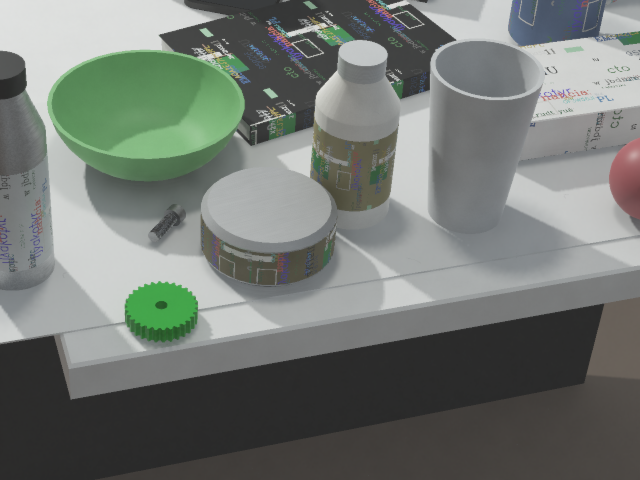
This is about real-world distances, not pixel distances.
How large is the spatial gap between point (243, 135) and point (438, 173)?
0.525 ft

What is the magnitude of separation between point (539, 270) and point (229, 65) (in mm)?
285

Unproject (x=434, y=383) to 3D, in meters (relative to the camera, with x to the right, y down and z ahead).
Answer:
(0.161, 0.202, 2.001)

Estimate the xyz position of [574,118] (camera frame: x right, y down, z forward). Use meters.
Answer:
(0.177, -0.084, 0.986)

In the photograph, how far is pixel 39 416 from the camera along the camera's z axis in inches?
70.80

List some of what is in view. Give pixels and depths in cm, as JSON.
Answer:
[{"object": "gear", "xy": [161, 311], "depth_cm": 83.4}, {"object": "bottle", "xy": [357, 135], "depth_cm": 87.6}]

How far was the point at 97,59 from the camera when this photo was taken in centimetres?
98.3

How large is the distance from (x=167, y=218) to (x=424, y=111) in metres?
0.232

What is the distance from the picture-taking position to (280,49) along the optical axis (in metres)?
1.058

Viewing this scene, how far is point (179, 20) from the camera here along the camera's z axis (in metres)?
1.115

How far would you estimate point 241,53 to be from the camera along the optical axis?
105.0 cm

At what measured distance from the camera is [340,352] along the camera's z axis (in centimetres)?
190.0

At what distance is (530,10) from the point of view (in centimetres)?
108.3

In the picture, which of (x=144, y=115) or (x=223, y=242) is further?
(x=144, y=115)

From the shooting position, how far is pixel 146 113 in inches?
39.29

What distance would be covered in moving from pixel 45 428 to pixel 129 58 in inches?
36.45

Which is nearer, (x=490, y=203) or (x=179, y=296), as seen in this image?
(x=179, y=296)

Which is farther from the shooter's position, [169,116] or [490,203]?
[169,116]
